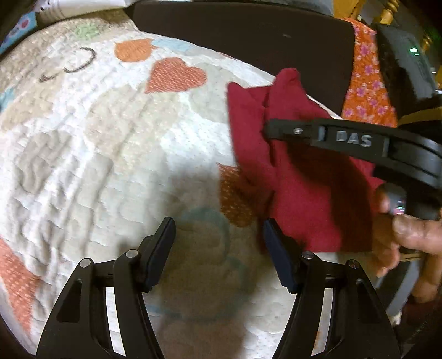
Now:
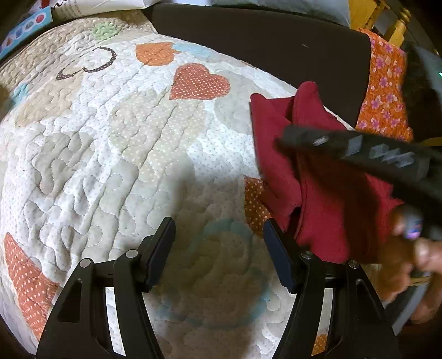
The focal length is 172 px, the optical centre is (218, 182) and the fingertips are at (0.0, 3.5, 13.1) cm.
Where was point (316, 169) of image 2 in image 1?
[297, 155]
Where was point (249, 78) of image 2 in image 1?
[227, 69]
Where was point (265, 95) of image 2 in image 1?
[242, 84]
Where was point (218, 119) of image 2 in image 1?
[192, 109]
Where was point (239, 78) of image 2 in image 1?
[217, 70]
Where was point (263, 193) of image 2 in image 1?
[238, 180]
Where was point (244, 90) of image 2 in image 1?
[220, 81]
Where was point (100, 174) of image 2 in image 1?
[77, 169]
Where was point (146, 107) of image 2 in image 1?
[121, 102]
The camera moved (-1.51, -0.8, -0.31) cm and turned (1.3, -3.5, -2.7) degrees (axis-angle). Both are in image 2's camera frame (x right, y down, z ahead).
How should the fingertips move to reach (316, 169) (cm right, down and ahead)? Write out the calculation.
Match in image 1: (297, 155)
Lens distortion: too large to triangulate
Depth by eye ≈ 15.4 cm
Right of the camera ≈ 10.0 cm
Down from the camera ≈ -1.3 cm
From the fingertips = (right, down, depth) − fingertips = (10.0, -1.3, 15.4) − (0.0, 3.5, 13.1) = (10.0, -4.8, 2.3) cm
Between the fingers? no
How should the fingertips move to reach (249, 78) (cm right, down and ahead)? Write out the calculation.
Match in image 1: (227, 69)
Lens distortion: too large to triangulate
Depth by eye ≈ 25.8 cm
Right of the camera ≈ 5.4 cm
Down from the camera ≈ -18.2 cm
From the fingertips = (right, down, depth) − fingertips = (5.4, -18.2, 25.8) − (0.0, 3.5, 13.1) = (5.4, -21.7, 12.7) cm
Between the fingers? no
